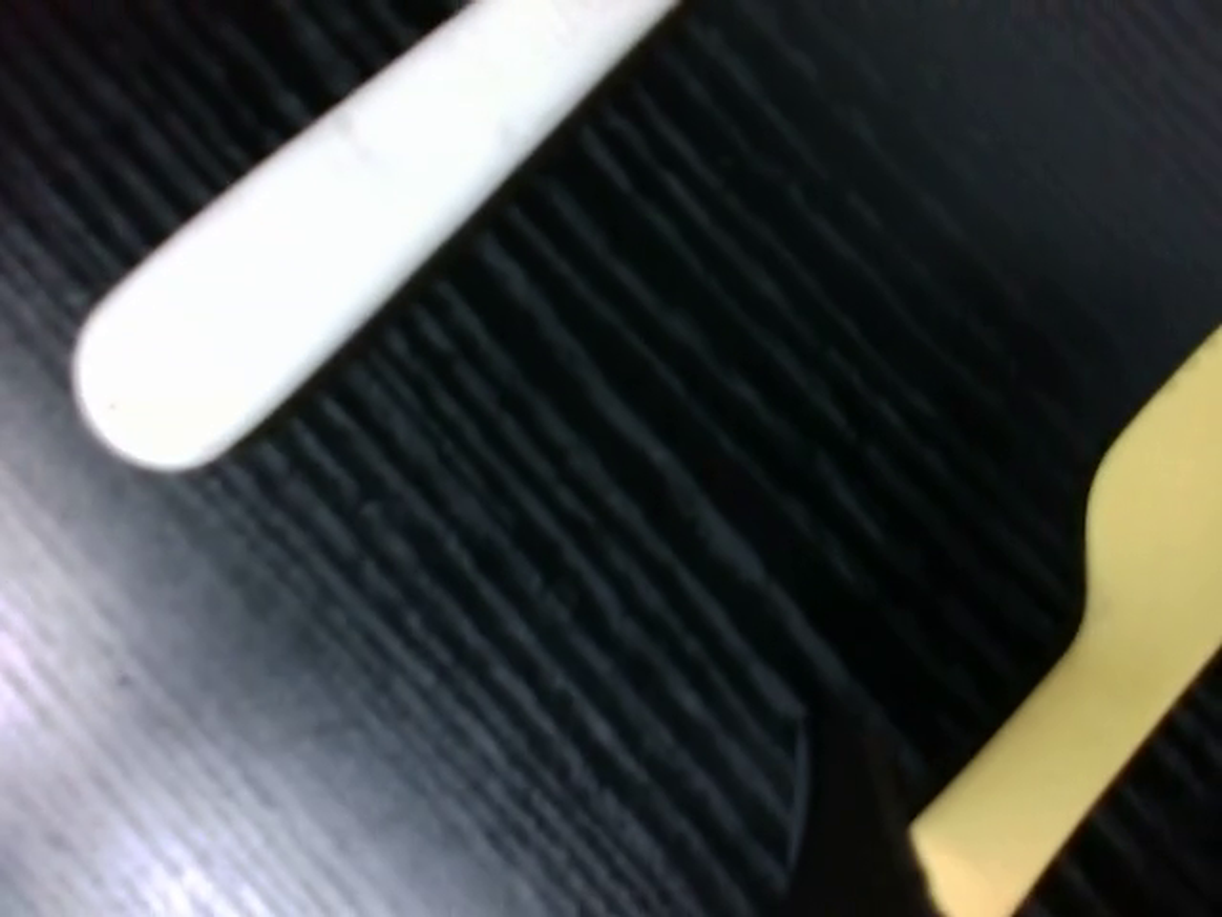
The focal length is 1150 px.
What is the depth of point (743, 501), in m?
0.145
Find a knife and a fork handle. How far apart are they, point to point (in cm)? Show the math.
Knife: pixel (1127, 593), depth ~ 14.2 cm
Fork handle: pixel (325, 230), depth ~ 14.3 cm
Difference in the image plane ~ 10.8 cm
Depth difference = 14.3 - 14.2 = 0.1 cm
Distance = sqrt(difference in the image plane**2 + depth difference**2) = sqrt(10.8**2 + 0.1**2) = 10.8 cm
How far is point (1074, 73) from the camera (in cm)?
13.6
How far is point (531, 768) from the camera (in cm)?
15.2
